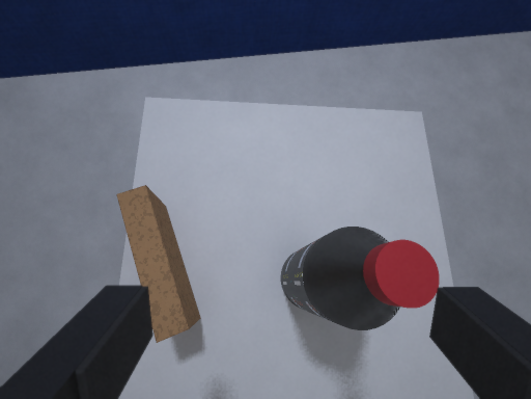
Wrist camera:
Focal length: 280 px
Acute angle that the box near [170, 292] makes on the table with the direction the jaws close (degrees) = 68°
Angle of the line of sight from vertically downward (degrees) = 17°
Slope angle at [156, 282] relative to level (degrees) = 0°
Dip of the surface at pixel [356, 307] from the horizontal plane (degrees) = 62°
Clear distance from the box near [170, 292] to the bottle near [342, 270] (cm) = 9cm
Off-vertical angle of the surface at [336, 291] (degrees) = 28°
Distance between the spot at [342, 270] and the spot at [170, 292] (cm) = 14cm
